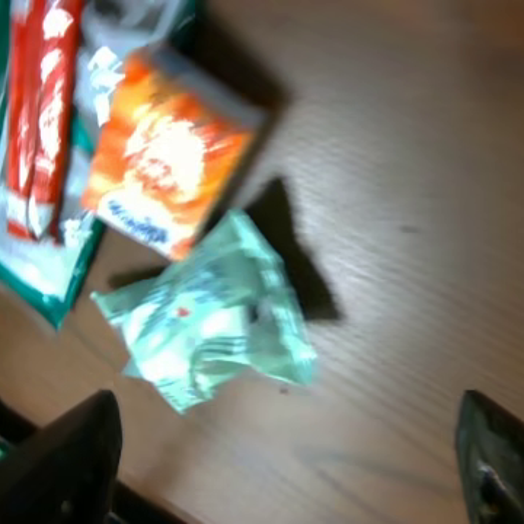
Can you confirm the jaws are lined up with the green packet seen at (208,322) to within 0.03 metres?
(a) No (b) Yes
Answer:
a
Can you confirm the jaws are lined up with the small orange packet seen at (179,130) to within 0.04 metres?
(a) Yes (b) No
Answer:
b
What is the projected distance from the fingertips to the small orange packet seen at (179,130) along the approach direction?
(a) 0.103 metres (b) 0.051 metres
Answer:
a
